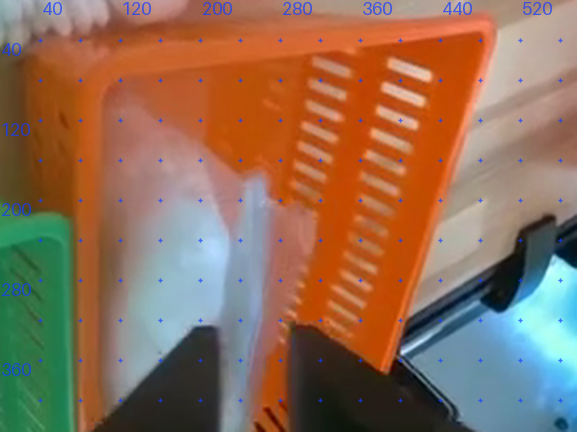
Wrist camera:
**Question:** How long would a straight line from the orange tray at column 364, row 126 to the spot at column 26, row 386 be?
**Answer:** Estimated: 0.119m.

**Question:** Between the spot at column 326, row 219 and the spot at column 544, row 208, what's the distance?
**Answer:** About 0.203m, straight-line.

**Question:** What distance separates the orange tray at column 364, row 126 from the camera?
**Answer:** Around 0.205m.

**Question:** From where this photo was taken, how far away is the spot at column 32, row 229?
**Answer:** Maybe 0.116m.

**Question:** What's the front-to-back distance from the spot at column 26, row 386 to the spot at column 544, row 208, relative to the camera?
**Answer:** That's about 0.237m.

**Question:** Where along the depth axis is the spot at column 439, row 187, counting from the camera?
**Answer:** Estimated at 0.198m.

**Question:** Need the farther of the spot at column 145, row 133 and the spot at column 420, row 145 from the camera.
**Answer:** The spot at column 420, row 145, I'd say.

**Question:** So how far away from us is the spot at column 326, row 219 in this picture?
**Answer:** About 0.224m.

